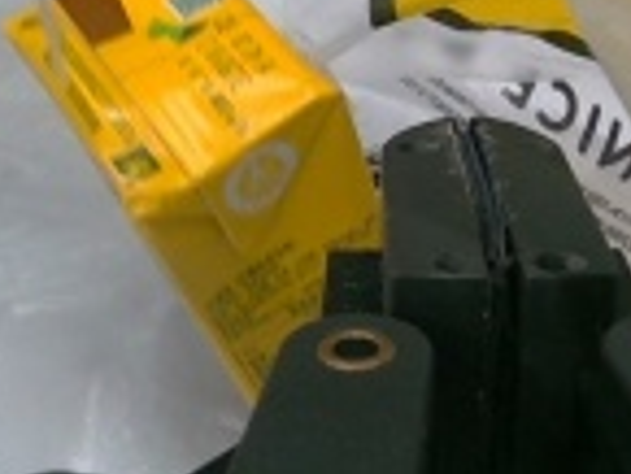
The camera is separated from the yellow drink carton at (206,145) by 0.157m.
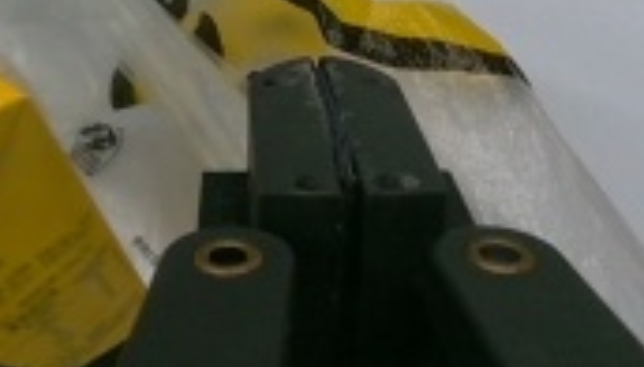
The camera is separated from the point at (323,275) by 0.081m.
